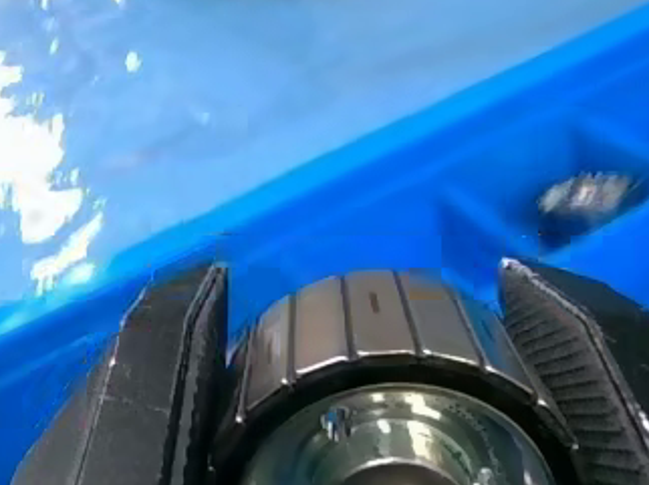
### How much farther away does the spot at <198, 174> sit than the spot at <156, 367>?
26.9cm

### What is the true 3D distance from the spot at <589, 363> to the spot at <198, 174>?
28.0cm

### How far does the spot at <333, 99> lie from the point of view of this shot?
37.2cm

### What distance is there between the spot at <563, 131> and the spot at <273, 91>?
17.3cm

